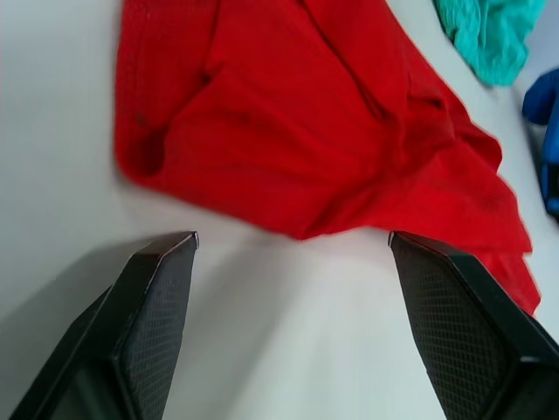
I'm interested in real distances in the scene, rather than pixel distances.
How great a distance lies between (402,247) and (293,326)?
0.173ft

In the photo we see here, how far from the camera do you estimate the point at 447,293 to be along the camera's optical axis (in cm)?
7.0

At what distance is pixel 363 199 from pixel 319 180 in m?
0.023

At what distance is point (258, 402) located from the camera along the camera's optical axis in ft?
0.351

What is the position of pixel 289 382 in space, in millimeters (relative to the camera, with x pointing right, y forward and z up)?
(3, 117, -60)

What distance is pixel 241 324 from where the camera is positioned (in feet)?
0.369

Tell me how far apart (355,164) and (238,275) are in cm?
7.8

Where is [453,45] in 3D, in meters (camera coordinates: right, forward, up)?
(0.180, 0.353, 0.168)

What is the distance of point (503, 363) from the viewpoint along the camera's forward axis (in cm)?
5.6

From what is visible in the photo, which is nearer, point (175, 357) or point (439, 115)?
point (175, 357)

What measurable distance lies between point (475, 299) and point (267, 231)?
0.240 feet

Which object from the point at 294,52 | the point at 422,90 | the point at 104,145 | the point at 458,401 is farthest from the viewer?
the point at 422,90

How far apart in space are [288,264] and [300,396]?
0.151 ft

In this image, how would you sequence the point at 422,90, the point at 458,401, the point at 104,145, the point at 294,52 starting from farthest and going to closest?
the point at 422,90 → the point at 294,52 → the point at 104,145 → the point at 458,401

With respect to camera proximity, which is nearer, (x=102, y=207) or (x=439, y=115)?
(x=102, y=207)

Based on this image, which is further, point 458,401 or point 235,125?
point 235,125

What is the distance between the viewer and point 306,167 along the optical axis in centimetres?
13.4

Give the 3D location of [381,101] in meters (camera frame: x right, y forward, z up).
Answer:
(0.055, 0.186, 0.057)

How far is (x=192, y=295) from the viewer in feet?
0.338

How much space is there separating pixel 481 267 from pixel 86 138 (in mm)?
99

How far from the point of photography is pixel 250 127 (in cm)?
11.5

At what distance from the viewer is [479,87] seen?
0.381 meters

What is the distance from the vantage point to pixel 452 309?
2.68 inches
